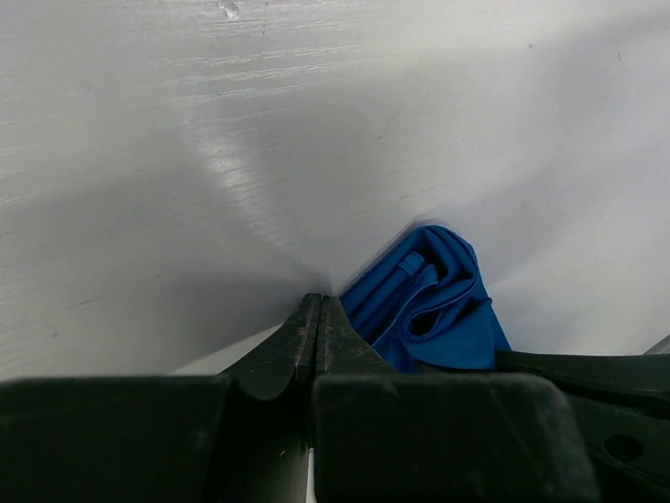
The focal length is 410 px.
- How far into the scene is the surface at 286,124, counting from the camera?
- Somewhere near 11.2 centimeters.
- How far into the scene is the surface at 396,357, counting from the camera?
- Somewhere near 15.5 centimeters.
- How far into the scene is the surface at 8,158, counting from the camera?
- Somewhere near 8.4 centimeters.
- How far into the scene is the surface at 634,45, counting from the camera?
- Somewhere near 17.7 centimeters.
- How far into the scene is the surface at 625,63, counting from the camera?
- Somewhere near 18.0 centimeters.
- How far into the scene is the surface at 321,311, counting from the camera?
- Somewhere near 12.2 centimeters.
